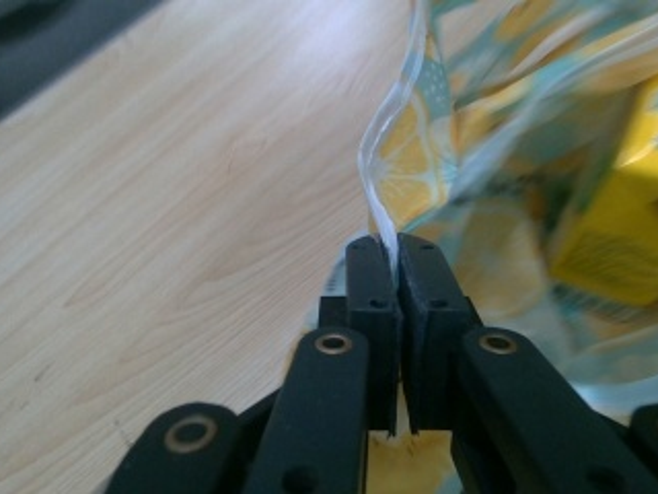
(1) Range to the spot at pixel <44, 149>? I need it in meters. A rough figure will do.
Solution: Approx. 0.33 m.
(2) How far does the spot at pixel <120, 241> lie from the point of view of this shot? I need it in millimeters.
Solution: Approx. 283 mm.
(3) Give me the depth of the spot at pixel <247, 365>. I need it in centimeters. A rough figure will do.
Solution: Approx. 23 cm.
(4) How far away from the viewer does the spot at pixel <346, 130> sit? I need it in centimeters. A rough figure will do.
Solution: Approx. 29 cm.
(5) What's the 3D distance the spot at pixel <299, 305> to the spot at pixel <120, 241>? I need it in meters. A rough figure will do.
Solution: Approx. 0.13 m.
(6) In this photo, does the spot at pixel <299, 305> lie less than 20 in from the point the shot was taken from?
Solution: Yes.
